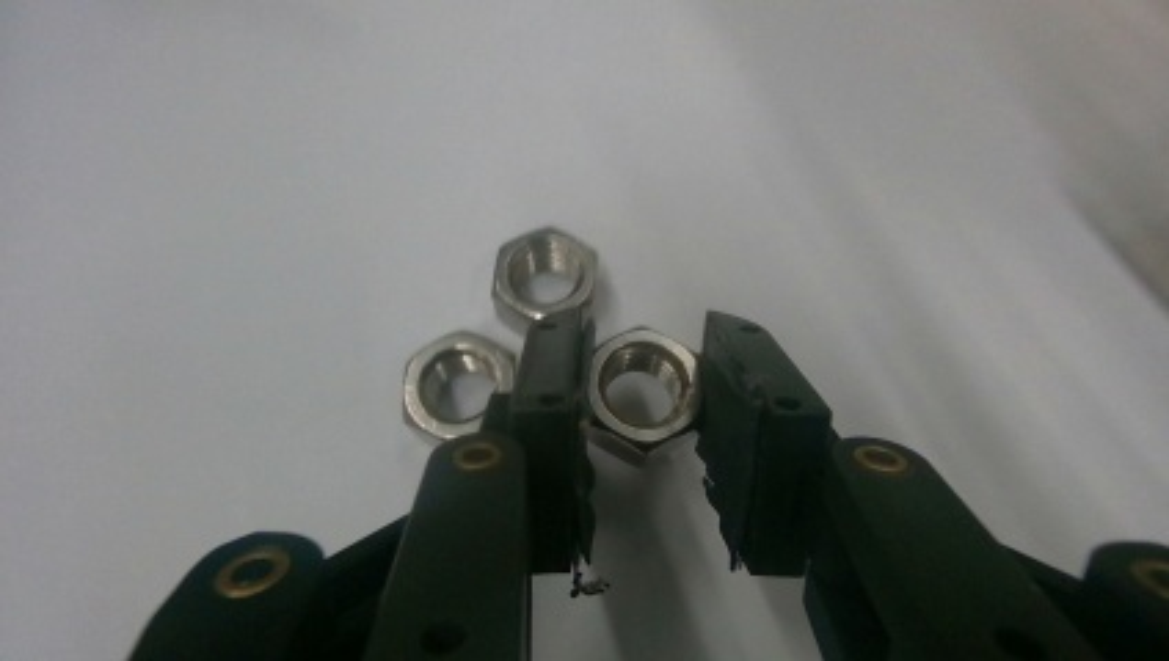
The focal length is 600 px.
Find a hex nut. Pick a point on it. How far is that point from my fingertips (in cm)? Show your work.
Where the fingertips would meet: pixel (631, 364), depth ~ 11.2 cm
Hex nut: pixel (638, 351), depth ~ 10.0 cm
Ahead = object depth - fingertip depth = 10.0 - 11.2 = -1.2 cm
Right of the fingertips ~ 0.0 cm
Down from the fingertips ~ -0.3 cm
Distance = sqrt(ahead**2 + right**2 + down**2) = sqrt((-1.2)**2 + 0.0**2 + (-0.3)**2) = 1.2 cm
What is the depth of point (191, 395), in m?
0.122
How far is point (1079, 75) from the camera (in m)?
0.161
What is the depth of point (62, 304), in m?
0.132
